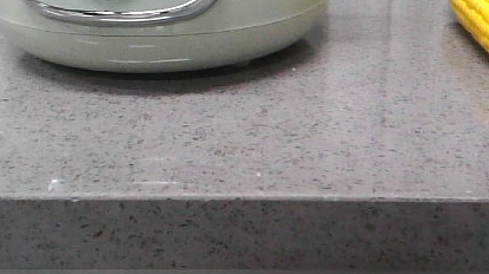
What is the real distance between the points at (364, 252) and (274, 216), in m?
0.044
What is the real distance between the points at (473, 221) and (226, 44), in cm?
17.1
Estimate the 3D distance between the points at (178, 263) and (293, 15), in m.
0.176
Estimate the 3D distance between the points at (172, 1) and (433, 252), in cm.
18.6
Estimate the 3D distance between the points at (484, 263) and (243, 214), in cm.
11.2
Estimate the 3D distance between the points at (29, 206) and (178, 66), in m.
0.125
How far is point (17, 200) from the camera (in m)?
0.253
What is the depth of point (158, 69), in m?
0.346
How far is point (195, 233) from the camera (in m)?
0.259
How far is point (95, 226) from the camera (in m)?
0.258
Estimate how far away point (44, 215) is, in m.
0.256
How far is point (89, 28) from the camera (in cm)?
33.2
